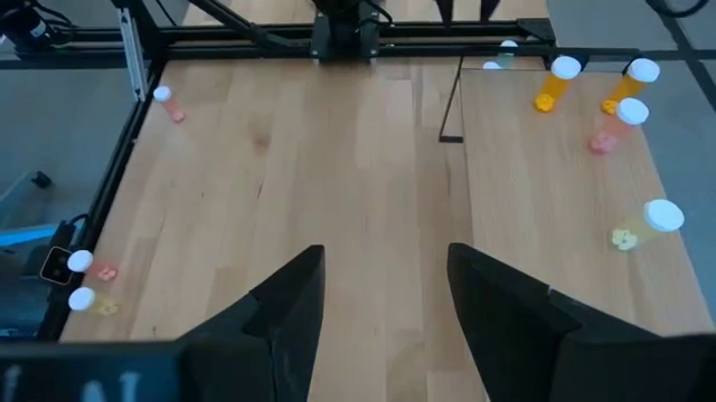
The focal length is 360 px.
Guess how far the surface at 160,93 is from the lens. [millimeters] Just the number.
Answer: 574
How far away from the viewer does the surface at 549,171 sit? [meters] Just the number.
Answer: 0.373
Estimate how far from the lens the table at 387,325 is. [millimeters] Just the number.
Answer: 452
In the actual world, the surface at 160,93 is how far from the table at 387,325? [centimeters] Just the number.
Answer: 50.1
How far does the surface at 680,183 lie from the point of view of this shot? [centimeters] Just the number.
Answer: 139.2
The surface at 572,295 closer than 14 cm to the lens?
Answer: No.
